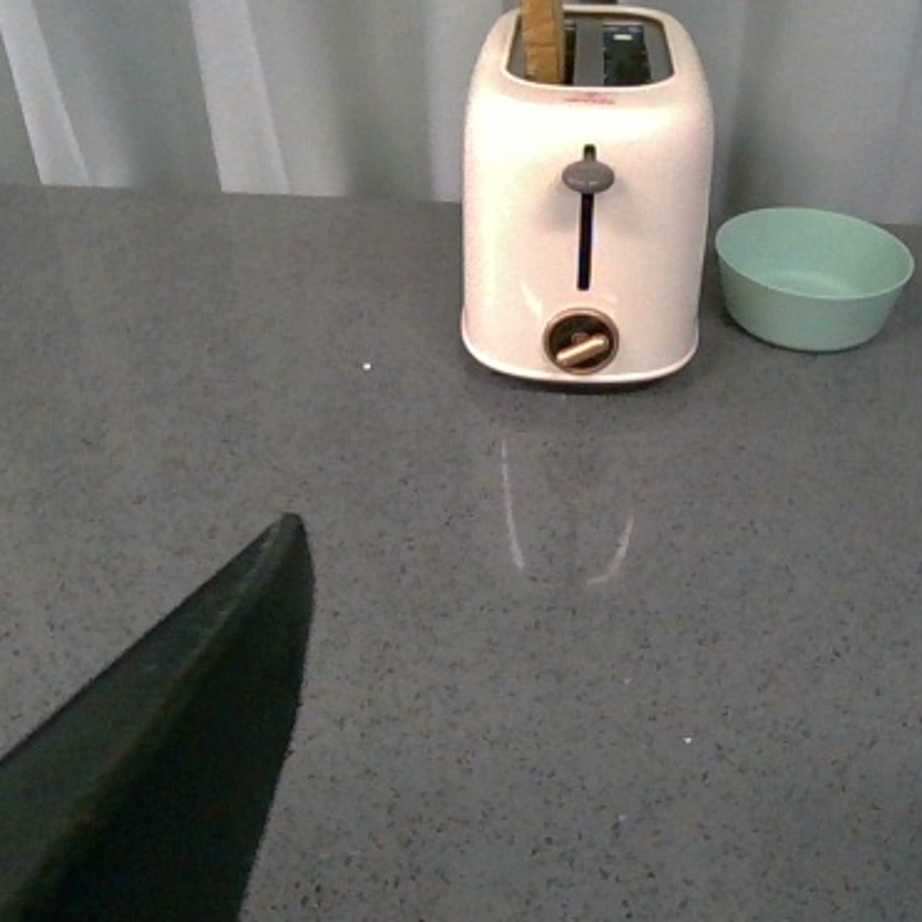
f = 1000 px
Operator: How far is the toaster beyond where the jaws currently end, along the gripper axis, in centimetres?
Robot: 35.4
